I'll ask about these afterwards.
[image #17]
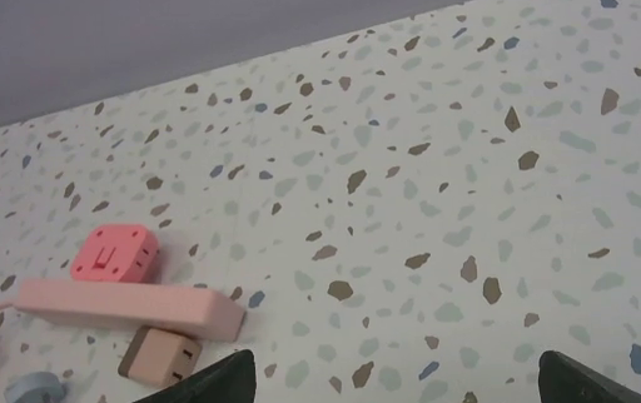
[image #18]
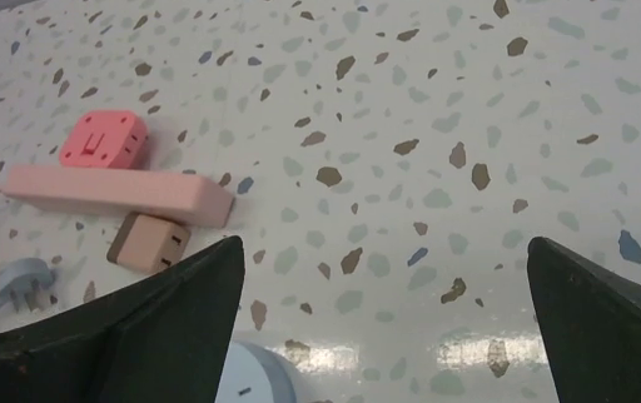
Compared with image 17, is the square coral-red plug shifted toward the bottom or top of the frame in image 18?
Top.
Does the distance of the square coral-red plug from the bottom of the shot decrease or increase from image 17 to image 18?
Increase.
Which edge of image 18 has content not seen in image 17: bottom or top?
Bottom.
